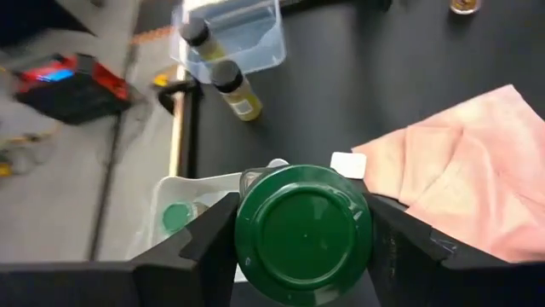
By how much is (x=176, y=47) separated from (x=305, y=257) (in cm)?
49.8

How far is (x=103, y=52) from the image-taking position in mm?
2132

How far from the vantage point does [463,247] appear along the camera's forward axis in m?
0.063

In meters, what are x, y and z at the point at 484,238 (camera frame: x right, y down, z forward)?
(0.228, 0.090, 0.297)

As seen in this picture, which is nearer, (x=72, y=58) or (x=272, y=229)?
(x=272, y=229)

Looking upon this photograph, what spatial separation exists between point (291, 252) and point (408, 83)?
414mm

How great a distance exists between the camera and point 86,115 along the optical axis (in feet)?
5.895

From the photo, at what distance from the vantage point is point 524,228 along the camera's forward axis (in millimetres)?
287

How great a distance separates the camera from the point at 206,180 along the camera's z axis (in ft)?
1.283

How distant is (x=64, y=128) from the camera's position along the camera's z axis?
6.364 feet

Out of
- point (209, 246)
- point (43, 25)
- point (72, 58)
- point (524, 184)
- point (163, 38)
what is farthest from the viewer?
point (43, 25)

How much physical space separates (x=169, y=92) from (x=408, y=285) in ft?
1.739

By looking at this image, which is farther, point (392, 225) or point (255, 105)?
point (255, 105)

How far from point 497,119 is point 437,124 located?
0.234 feet

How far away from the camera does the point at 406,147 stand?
0.370 meters

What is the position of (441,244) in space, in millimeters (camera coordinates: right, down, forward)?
(39, 21, 65)

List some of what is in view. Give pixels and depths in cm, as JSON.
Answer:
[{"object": "round green-lidded jar", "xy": [303, 232], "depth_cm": 8.2}]

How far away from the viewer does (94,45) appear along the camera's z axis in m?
2.200
